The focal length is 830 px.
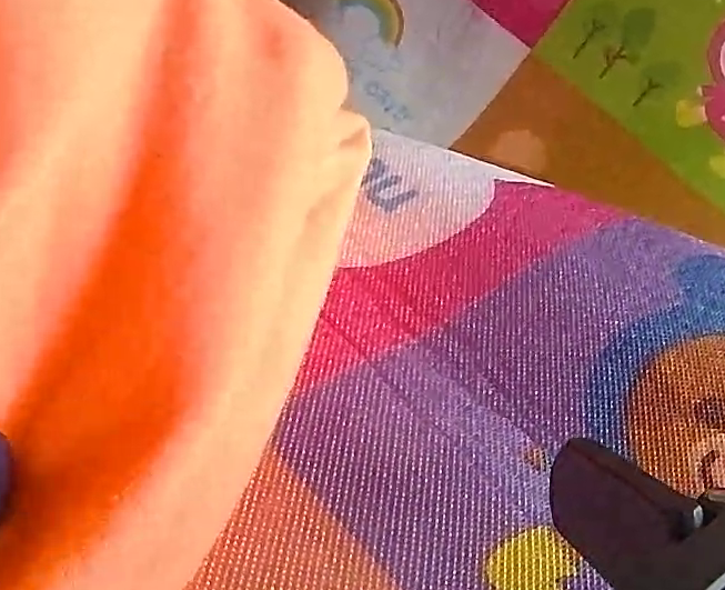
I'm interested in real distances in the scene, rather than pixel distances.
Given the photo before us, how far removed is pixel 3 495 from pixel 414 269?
140 millimetres

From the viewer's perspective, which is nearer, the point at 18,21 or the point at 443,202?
the point at 18,21

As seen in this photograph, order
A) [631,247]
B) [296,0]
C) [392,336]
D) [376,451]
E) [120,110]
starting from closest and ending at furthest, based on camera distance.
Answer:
[120,110], [376,451], [392,336], [631,247], [296,0]

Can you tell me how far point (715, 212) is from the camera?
46.6 centimetres

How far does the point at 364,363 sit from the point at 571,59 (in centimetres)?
32.7

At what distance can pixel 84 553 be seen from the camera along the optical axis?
12.1 cm

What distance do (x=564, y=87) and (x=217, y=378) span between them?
0.384m

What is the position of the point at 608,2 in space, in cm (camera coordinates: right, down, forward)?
(14.7, -16.7, 44.7)

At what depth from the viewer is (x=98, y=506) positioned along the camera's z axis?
0.421ft

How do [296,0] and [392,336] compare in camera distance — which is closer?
[392,336]

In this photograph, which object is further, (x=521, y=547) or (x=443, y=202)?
(x=443, y=202)

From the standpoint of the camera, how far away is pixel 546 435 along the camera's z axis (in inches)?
7.89

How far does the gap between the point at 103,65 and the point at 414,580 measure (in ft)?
0.400

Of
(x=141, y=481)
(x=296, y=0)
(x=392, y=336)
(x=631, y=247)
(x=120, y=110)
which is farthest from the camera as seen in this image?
(x=296, y=0)

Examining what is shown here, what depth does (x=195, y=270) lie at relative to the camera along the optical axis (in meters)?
0.154

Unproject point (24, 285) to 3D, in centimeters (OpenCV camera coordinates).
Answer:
(-6.0, -0.1, 13.9)

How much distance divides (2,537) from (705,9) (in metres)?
0.451

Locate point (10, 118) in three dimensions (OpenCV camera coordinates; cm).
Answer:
(-6.5, -3.3, 14.2)

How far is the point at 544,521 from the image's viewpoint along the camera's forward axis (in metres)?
0.177

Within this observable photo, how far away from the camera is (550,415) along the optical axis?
0.205 m

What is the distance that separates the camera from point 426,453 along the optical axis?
0.188 m

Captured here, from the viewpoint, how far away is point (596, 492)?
11.8cm
